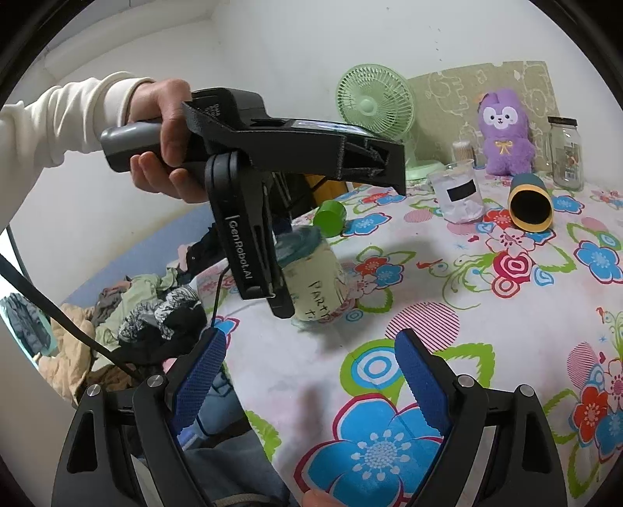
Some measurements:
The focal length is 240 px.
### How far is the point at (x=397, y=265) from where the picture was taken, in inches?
About 10.2 in from the camera.

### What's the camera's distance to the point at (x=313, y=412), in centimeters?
The depth is 14.1 cm.

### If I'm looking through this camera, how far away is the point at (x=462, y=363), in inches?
That's 5.0 in.

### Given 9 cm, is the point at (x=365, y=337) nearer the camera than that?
No.

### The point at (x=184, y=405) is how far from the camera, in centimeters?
Somewhere near 6.6 cm.

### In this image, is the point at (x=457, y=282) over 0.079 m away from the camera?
Yes.

